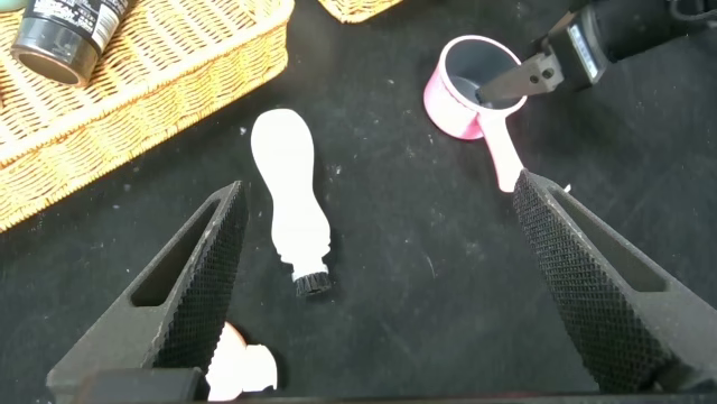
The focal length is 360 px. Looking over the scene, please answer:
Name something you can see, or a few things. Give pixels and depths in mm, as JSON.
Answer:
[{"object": "pink bottle", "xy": [242, 365], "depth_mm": 231}, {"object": "brush bottle", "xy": [285, 192], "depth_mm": 279}]

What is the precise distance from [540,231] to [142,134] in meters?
0.286

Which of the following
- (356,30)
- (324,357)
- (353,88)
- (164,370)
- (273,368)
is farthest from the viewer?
(356,30)

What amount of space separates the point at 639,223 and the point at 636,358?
0.379 metres

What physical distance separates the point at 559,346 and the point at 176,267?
1.049 feet

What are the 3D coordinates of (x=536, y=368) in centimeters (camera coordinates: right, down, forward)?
(14.8, 13.4, 28.7)

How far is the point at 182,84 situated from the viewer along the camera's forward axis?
0.885 feet

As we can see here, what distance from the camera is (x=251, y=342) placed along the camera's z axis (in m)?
0.259

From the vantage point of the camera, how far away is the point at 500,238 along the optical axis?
32.6cm

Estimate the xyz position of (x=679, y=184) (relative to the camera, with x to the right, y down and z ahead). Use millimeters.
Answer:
(361, -18, 394)

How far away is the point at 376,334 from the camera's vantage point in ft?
0.902

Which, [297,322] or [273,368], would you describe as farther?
[297,322]

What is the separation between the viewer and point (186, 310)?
0.078m

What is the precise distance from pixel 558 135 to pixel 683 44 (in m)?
0.287

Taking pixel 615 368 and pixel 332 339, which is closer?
pixel 615 368

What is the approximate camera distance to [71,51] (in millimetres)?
261

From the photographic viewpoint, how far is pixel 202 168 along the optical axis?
0.300m

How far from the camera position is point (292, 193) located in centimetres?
27.8
